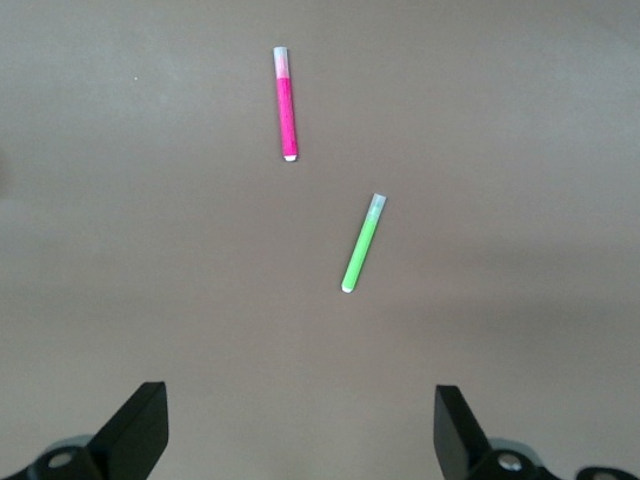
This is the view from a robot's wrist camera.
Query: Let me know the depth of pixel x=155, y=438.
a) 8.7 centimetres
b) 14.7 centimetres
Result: b
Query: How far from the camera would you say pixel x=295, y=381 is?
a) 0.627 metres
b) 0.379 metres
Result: a
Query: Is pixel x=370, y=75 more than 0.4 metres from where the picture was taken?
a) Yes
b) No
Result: a
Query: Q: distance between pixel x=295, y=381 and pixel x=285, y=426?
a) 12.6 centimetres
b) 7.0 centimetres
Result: b
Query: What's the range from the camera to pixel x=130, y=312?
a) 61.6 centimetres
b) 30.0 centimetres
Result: a
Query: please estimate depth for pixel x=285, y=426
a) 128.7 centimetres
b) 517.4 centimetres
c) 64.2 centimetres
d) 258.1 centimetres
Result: c
